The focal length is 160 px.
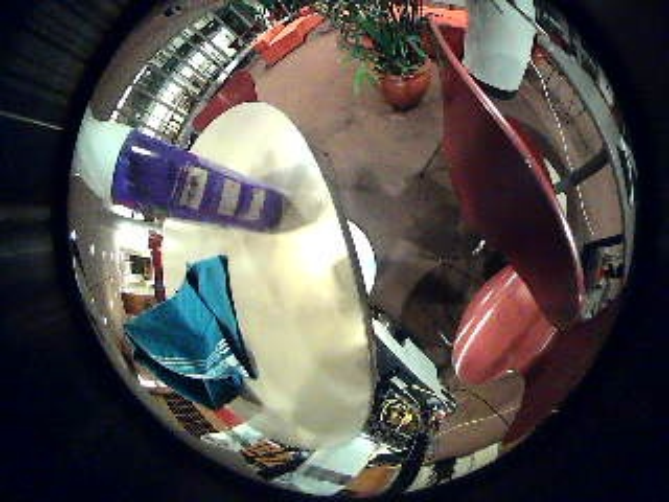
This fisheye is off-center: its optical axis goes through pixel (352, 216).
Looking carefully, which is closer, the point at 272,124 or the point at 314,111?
the point at 272,124

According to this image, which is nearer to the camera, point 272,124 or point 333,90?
point 272,124

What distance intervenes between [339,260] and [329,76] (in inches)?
78.67

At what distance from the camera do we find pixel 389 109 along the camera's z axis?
1.028m

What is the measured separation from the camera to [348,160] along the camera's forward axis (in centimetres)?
104.3

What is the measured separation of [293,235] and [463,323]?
0.507 metres

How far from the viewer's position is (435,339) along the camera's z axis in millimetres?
635

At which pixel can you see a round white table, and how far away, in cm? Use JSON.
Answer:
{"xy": [297, 346], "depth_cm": 11.1}

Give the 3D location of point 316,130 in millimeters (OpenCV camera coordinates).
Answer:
(-306, -659, 1216)

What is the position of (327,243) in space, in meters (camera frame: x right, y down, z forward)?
(-0.021, 0.027, 0.121)

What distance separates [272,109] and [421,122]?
3.382 ft

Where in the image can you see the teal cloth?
(189,335)

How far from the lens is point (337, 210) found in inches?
5.03

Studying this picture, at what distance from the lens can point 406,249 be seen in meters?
0.803

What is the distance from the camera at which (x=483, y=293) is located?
0.329 metres

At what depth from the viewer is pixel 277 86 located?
5.833ft

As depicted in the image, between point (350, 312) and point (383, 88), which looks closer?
point (350, 312)

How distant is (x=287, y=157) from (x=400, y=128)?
102.1cm

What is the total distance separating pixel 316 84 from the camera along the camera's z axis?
1425 millimetres
